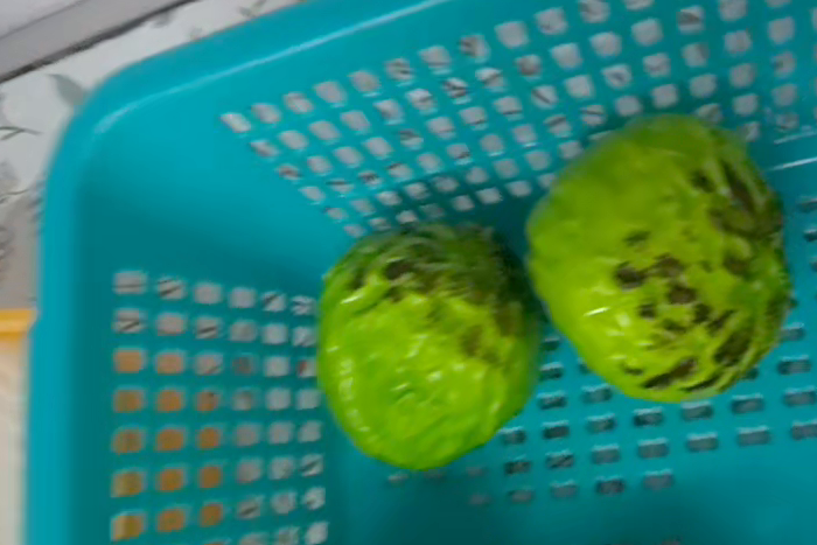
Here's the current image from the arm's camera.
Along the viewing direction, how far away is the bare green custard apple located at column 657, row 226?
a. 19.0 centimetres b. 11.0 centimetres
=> a
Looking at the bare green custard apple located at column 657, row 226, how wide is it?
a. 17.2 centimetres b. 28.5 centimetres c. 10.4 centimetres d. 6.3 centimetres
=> d
